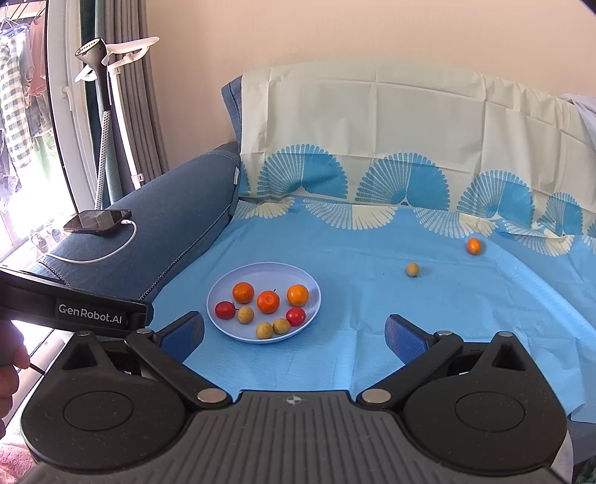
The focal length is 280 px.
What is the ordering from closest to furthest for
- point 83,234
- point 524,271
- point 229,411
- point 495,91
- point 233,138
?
point 229,411 → point 83,234 → point 524,271 → point 495,91 → point 233,138

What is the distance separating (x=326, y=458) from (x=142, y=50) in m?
0.971

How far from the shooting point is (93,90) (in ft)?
2.252

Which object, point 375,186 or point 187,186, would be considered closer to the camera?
point 187,186

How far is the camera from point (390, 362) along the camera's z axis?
0.367m

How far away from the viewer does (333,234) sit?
0.676m

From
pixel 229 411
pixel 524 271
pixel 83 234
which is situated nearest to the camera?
pixel 229 411

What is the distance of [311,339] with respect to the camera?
1.380 ft

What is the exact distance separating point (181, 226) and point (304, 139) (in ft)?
1.349

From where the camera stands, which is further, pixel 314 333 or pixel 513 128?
pixel 513 128

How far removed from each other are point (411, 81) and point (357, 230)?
1.453 feet

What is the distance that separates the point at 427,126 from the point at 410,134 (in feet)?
0.181

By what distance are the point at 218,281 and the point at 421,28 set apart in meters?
0.903

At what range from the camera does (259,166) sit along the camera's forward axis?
782 mm

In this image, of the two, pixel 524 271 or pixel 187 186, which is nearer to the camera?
pixel 524 271

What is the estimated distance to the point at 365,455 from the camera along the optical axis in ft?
0.130

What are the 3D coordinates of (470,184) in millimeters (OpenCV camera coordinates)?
(494, -187, 663)

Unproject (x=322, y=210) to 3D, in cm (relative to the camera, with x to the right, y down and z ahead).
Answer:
(7.3, -10.9, 75.8)

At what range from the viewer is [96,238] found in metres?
0.404

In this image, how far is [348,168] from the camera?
0.739m

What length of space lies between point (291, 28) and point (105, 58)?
0.603 meters

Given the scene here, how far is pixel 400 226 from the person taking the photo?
2.224ft

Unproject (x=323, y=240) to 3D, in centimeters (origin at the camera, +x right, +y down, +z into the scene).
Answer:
(6.6, -2.3, 65.8)
